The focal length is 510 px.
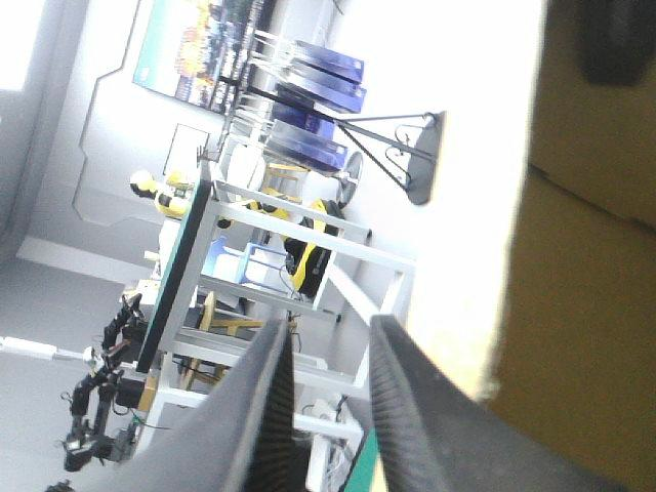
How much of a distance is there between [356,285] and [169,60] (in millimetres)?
3816

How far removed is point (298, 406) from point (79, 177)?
4.078m

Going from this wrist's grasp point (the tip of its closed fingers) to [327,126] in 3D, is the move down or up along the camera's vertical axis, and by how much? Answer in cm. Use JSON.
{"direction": "up", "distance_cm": 49.1}

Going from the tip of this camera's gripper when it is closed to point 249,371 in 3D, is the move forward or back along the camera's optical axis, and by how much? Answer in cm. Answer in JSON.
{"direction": "back", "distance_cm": 2.9}

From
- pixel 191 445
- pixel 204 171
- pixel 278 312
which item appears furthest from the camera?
pixel 278 312

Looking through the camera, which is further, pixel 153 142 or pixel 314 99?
pixel 153 142

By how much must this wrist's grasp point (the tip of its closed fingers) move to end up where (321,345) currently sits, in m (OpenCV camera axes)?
(-0.020, 0.747, 3.027)

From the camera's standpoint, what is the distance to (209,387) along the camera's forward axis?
3.459 m

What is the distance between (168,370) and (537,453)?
217.1 centimetres

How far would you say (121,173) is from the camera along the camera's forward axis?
559.5 centimetres

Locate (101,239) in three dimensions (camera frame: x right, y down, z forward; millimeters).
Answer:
(-2498, 210, 5738)

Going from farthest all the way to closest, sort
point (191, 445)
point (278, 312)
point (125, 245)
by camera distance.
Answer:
point (125, 245) → point (278, 312) → point (191, 445)

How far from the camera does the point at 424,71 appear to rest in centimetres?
276.7

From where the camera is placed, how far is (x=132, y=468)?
0.210ft

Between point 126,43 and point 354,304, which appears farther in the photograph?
point 126,43

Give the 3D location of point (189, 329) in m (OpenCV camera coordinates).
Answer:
(-0.593, 0.479, 2.233)

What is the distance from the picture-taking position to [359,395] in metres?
2.183

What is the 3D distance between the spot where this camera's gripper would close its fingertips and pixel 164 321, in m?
1.846

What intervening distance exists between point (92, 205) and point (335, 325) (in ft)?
12.441

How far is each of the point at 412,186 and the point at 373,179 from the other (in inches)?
25.22

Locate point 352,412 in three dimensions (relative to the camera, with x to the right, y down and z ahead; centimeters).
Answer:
(12.6, 86.9, 230.1)

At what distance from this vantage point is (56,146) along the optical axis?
5504 mm

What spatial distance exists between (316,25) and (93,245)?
3.435 meters

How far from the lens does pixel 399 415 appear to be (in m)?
0.082

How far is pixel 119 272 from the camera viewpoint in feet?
18.997

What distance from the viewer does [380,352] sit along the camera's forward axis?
98mm

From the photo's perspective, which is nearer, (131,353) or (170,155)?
(131,353)
